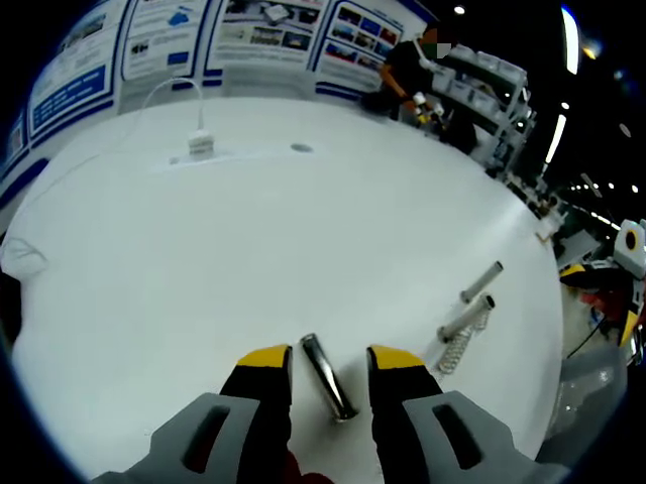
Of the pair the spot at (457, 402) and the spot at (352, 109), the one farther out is the spot at (352, 109).
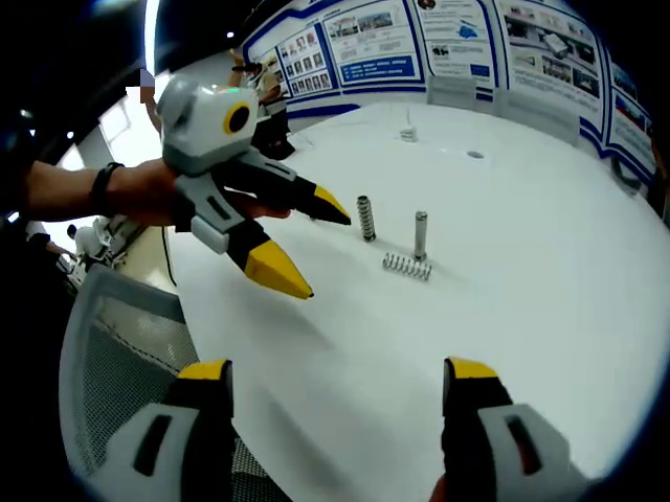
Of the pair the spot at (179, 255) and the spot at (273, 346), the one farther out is the spot at (179, 255).
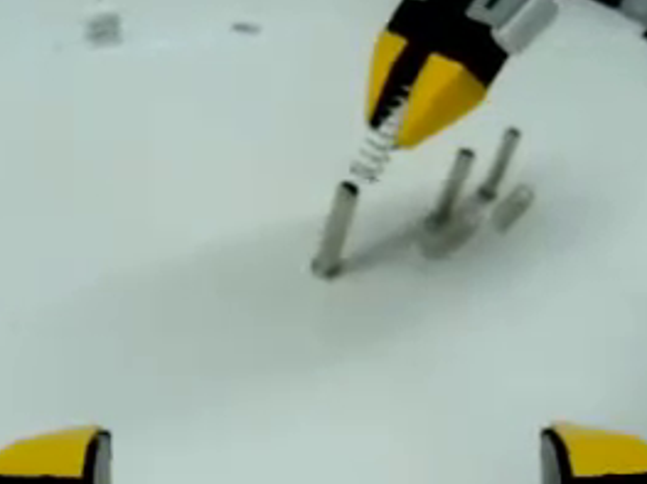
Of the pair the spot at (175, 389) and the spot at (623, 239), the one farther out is the spot at (623, 239).
